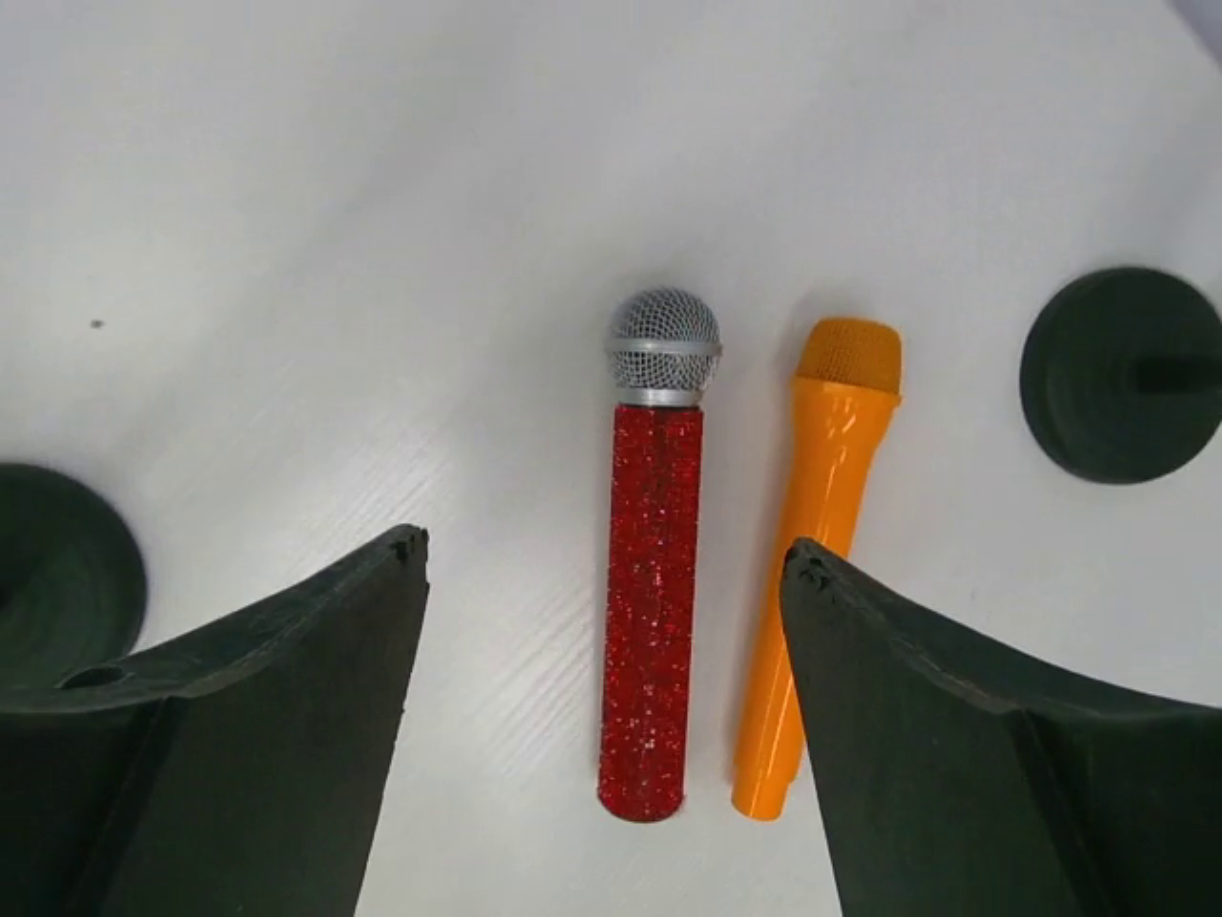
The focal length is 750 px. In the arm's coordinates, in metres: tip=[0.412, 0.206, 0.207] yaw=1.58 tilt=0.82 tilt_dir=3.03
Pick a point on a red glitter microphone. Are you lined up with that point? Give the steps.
Red glitter microphone: at (663, 342)
Spot straight below the gripper: (549, 468)
Offset right in the picture ≈ 0.043 m
Offset up in the picture ≈ 0.055 m
Picture right, in the arm's axes = (cos(yaw), sin(yaw)) = (cos(1.58), sin(1.58)) = (-0.009, 1.000)
Picture up, in the arm's axes = (-sin(yaw), cos(yaw)) = (-1.000, -0.009)
Move = offset right · picture right + offset up · picture up = 0.043 · (-0.009, 1.000) + 0.055 · (-1.000, -0.009) = (-0.055, 0.043) m
Target = tip + move = (0.412, 0.206) + (-0.055, 0.043) = (0.357, 0.249) m
Length of the move = √((-0.055)² + 0.043²) = 0.070 m
Lined up (within 0.02 m)? 0.070 ≥ 0.02, so no
